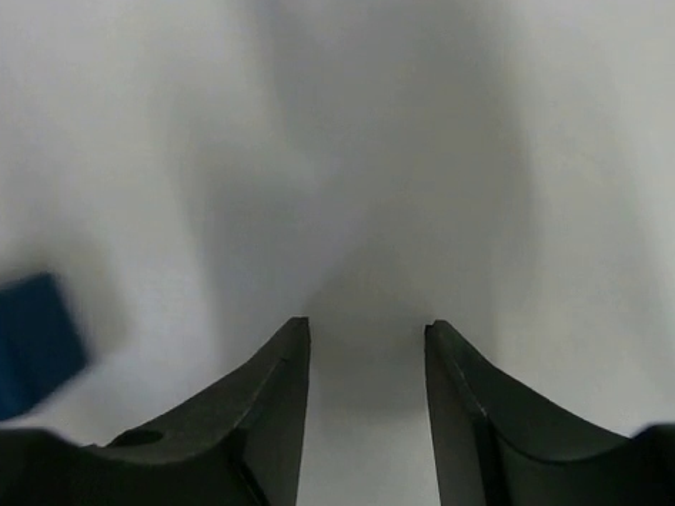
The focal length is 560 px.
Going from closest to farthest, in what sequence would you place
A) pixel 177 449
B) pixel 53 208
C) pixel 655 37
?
pixel 177 449 → pixel 655 37 → pixel 53 208

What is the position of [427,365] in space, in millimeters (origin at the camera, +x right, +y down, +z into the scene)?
(23, 29, 141)

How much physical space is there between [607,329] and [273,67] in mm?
112

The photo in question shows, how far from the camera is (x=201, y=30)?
142 mm

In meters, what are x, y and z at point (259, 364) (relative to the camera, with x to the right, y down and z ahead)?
(-0.015, 0.022, 0.110)

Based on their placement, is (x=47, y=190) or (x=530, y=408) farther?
(x=47, y=190)

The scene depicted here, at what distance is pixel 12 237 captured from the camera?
0.16 meters

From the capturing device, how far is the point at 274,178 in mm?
147

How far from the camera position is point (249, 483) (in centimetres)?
7.6

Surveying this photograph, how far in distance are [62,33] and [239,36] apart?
0.04 meters

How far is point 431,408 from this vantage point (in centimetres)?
13.0

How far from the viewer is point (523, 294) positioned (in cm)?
14.7

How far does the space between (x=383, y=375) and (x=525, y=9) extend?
0.10 m

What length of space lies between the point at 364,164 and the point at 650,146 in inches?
2.89

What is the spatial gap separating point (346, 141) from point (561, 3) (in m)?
0.06

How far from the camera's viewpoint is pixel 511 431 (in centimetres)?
7.5

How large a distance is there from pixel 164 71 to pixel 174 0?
0.02m

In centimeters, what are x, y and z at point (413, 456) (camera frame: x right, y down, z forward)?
(2.2, 5.8, 15.9)

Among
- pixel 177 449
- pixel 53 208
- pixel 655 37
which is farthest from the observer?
pixel 53 208

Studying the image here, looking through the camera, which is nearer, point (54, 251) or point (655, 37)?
point (655, 37)

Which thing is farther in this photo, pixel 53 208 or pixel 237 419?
pixel 53 208

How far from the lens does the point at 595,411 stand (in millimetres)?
152

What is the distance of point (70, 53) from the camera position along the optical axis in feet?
0.48
